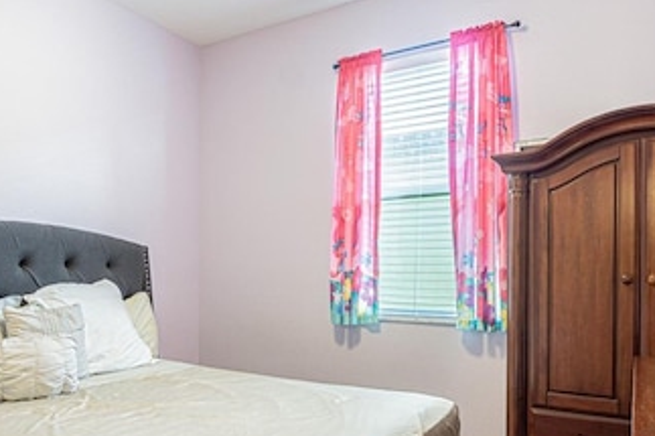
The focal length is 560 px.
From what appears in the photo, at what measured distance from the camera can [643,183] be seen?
86.4 inches

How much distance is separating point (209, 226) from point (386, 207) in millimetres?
1290

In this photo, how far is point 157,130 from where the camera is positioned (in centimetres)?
360

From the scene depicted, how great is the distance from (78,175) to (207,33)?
54.4 inches

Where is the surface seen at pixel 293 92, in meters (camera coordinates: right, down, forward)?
(-0.23, -0.76, 3.62)

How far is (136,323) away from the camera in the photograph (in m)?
2.87

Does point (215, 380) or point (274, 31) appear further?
point (274, 31)

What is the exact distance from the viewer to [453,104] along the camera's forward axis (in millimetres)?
3074

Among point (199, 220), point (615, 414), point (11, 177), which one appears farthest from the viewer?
point (199, 220)

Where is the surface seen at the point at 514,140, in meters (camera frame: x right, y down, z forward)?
(0.89, -0.36, 2.95)

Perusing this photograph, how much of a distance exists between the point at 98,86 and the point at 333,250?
165 cm

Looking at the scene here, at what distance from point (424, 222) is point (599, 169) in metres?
1.05

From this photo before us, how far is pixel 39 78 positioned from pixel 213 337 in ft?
6.32

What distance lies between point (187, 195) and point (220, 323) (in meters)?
0.90

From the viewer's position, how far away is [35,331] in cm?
209

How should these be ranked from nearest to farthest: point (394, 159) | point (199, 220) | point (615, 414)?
point (615, 414)
point (394, 159)
point (199, 220)

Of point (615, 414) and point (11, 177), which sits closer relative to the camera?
point (615, 414)

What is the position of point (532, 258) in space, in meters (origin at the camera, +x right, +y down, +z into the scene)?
(0.80, 0.18, 2.35)

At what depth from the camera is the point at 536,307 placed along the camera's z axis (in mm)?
2316

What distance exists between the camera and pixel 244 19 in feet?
12.0

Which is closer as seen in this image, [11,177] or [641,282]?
[641,282]

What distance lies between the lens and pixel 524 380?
7.59 ft

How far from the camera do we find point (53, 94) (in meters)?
2.95
